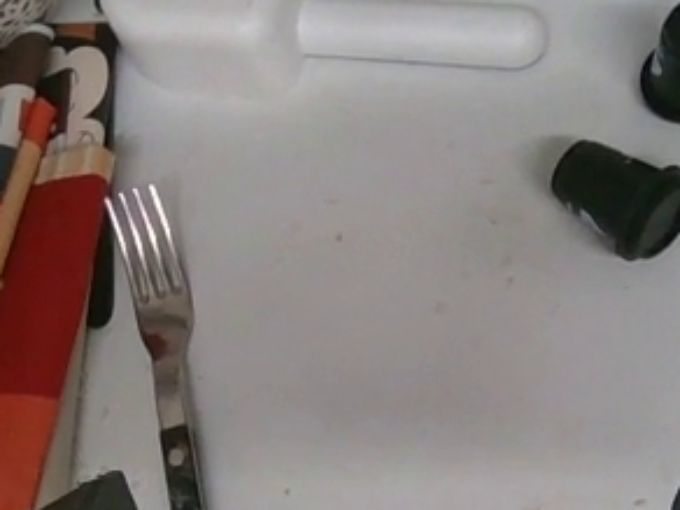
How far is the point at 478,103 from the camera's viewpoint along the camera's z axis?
0.38 meters

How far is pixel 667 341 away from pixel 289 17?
0.20m

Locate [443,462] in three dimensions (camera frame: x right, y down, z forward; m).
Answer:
(0.038, 0.075, 0.324)

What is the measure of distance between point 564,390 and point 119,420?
173mm

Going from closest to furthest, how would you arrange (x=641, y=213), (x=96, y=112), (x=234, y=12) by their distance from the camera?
(x=641, y=213) → (x=234, y=12) → (x=96, y=112)

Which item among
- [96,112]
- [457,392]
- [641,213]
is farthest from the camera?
[96,112]

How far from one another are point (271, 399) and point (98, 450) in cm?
7.3

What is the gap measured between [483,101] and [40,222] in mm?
187

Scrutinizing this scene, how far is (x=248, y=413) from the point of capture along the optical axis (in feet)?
1.14

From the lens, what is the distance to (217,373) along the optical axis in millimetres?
357

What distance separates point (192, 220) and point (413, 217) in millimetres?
94

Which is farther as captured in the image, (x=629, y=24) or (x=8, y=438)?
(x=629, y=24)

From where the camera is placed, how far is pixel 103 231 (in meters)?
0.39

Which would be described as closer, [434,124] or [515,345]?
[515,345]

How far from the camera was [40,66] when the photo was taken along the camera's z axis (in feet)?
1.32

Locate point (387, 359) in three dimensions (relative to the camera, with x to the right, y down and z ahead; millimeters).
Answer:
(18, 40, 344)

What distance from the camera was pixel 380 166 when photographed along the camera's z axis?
376 mm

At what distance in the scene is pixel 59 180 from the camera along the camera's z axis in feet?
1.25

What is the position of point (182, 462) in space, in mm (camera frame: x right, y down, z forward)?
(-59, 77, 335)

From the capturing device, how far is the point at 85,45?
0.42 m

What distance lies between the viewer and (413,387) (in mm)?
338

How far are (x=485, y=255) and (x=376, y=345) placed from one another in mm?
54

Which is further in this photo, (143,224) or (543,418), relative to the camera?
(143,224)
